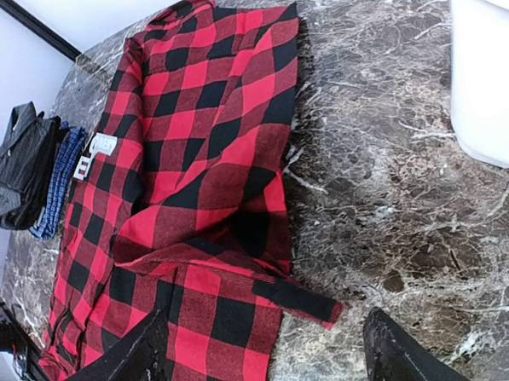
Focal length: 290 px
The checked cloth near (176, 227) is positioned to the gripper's left.
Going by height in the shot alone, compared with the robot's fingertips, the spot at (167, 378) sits lower.
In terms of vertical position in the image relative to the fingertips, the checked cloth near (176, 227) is further up.
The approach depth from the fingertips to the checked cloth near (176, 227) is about 11.8 centimeters.
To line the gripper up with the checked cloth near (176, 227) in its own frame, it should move 7.0 centimeters to the left and 4.2 centimeters down.
